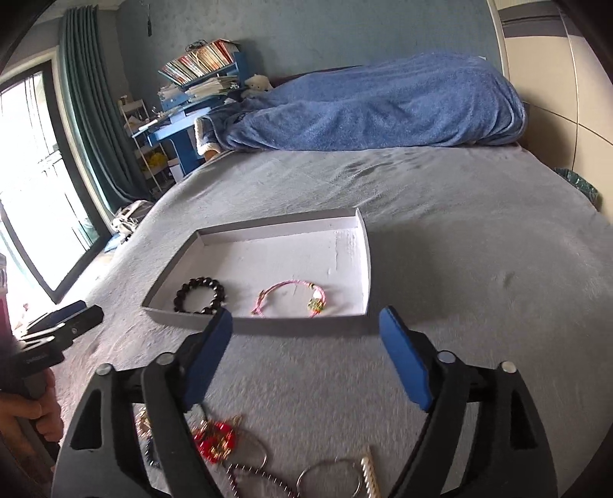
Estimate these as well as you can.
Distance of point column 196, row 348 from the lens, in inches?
Around 3.0 in
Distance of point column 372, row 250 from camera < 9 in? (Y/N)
N
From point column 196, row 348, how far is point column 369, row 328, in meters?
Around 0.186 m
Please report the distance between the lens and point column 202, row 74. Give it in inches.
Around 47.8 in
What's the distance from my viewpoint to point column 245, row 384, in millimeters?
Around 199 mm
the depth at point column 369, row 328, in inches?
Around 8.8 in
